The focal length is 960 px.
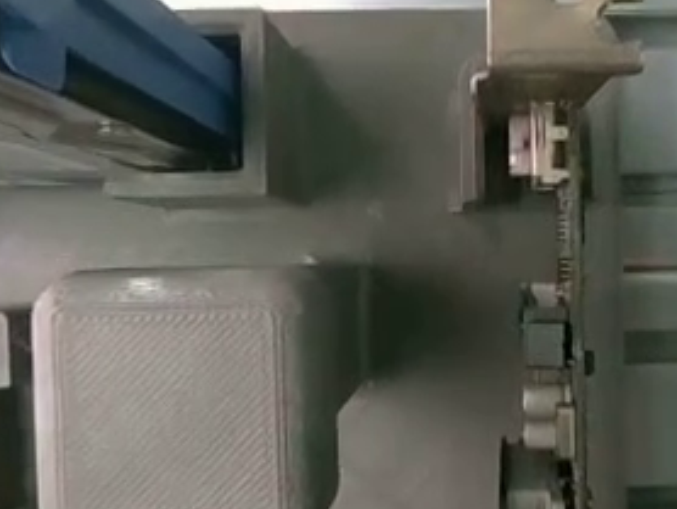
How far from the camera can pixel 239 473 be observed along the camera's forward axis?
0.322ft

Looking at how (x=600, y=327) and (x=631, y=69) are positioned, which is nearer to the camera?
(x=631, y=69)

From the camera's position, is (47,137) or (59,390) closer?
(59,390)

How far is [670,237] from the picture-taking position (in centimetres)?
23.4

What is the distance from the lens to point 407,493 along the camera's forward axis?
0.780 feet

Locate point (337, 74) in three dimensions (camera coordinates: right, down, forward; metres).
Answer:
(0.000, -0.044, 0.241)

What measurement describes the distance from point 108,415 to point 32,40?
0.046 m

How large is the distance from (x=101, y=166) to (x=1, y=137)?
39mm

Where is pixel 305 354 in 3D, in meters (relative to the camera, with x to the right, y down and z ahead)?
(-0.003, 0.010, 0.100)

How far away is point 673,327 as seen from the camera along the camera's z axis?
234 mm

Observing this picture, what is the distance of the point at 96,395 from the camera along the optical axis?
0.330 feet

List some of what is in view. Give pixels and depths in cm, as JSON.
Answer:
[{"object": "grey holder tray", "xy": [410, 176], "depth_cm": 23.8}, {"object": "gpu", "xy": [544, 420], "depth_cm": 16.3}]

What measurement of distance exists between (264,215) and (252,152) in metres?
0.040

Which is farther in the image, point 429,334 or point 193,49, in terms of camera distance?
point 429,334

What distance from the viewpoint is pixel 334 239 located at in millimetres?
240

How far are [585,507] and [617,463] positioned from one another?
3.08 inches

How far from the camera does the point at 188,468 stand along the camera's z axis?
3.89 inches

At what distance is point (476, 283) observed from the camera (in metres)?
0.236
